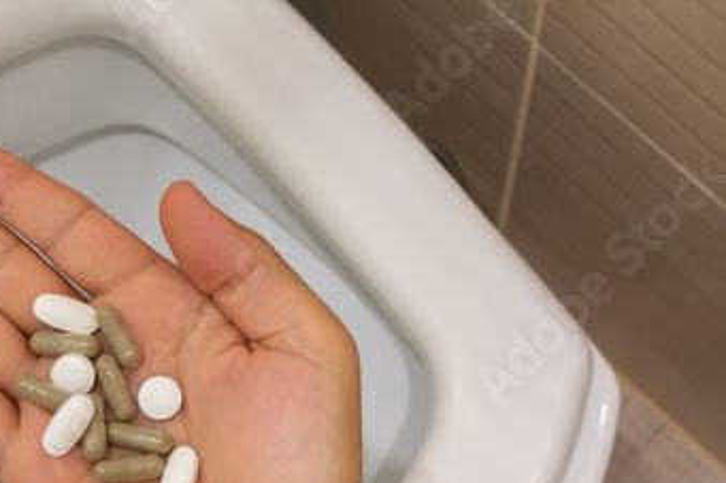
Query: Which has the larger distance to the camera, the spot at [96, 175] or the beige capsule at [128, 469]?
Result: the spot at [96, 175]
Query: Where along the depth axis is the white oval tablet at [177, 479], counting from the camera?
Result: 21.7 inches
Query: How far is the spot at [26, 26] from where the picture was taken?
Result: 24.4 inches
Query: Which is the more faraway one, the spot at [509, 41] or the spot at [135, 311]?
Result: the spot at [509, 41]
